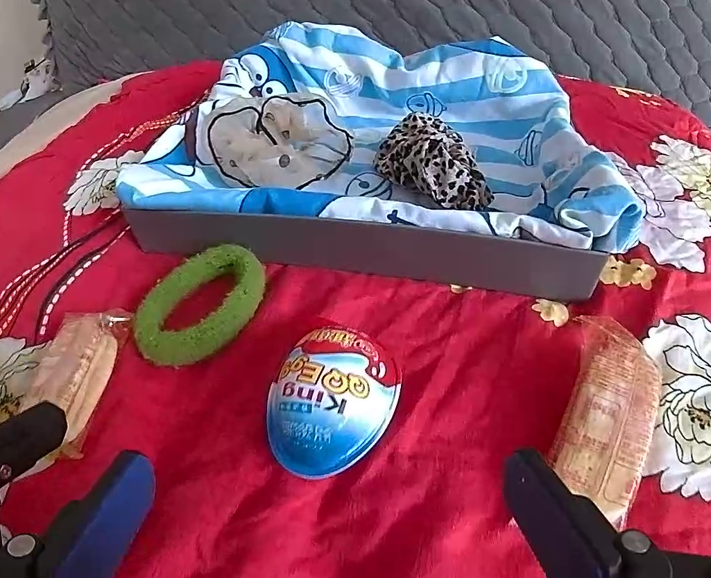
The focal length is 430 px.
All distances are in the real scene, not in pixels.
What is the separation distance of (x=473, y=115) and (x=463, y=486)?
1.027 feet

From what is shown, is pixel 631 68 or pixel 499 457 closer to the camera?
pixel 499 457

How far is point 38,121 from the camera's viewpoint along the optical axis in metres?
0.53

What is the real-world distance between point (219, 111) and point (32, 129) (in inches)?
19.35

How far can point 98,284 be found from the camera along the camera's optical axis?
259mm

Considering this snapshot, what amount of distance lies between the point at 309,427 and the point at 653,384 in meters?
0.15

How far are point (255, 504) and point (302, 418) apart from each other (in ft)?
0.15

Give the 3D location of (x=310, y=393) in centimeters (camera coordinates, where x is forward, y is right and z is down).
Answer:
(15.4, -1.7, 3.9)

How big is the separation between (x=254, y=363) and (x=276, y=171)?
0.14 m

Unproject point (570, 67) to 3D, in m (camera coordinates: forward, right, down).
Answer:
(0.523, 0.326, -0.340)

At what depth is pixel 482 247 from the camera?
8.34 inches

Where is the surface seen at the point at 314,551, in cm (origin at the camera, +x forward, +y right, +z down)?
(14.5, -1.5, 10.3)

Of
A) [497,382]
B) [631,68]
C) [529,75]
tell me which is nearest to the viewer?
[497,382]

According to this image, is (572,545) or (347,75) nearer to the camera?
(572,545)

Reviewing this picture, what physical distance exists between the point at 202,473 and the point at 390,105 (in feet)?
1.12

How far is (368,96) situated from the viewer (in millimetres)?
378

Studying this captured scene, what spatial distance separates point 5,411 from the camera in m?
0.19

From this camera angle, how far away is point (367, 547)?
14.3 cm

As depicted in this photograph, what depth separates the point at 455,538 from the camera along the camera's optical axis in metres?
0.14

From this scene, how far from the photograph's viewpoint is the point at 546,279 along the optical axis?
21.6 cm

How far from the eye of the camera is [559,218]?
195 mm

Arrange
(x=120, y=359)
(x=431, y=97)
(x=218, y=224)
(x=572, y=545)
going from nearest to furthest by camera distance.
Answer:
(x=572, y=545) < (x=120, y=359) < (x=218, y=224) < (x=431, y=97)
